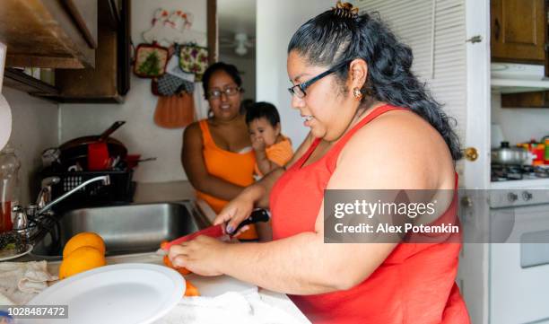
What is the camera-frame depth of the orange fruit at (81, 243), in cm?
93.5
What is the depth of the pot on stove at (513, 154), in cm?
250.0
